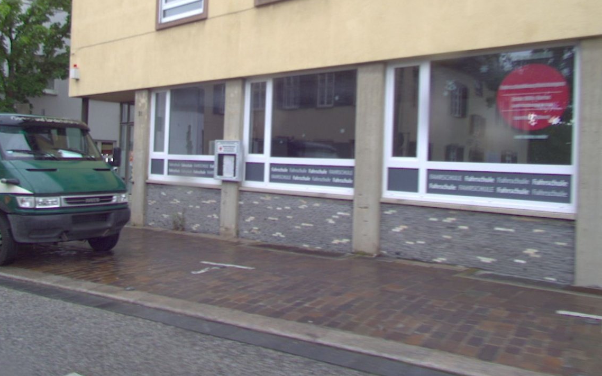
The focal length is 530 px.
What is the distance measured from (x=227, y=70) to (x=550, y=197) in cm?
603

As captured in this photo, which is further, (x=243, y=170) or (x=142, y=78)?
(x=142, y=78)

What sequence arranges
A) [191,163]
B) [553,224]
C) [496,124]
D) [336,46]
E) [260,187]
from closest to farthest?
[553,224], [336,46], [260,187], [191,163], [496,124]

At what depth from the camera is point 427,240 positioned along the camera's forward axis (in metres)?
8.00

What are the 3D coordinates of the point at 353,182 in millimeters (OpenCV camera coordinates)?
(838, -101, 8840)

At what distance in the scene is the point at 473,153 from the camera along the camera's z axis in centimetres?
1406

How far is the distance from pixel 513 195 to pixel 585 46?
6.48 ft

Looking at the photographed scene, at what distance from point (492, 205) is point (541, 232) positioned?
663 millimetres

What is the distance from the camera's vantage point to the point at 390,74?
8375mm

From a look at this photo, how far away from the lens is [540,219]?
7.07m

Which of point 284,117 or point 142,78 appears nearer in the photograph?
point 142,78

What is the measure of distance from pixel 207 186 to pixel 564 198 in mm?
6415

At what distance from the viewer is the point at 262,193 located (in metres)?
9.95

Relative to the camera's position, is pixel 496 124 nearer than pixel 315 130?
Yes

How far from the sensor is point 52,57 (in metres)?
19.4

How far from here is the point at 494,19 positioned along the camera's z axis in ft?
23.7

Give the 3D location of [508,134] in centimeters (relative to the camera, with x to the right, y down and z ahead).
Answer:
(502, -129, 1357)

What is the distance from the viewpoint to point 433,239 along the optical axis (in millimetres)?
7940

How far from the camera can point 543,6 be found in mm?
6902

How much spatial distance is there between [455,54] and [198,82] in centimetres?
533

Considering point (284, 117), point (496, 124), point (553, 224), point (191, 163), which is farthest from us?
point (284, 117)

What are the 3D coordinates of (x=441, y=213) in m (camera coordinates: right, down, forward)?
(1.98, 0.35, 7.89)

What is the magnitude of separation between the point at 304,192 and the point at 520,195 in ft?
11.3
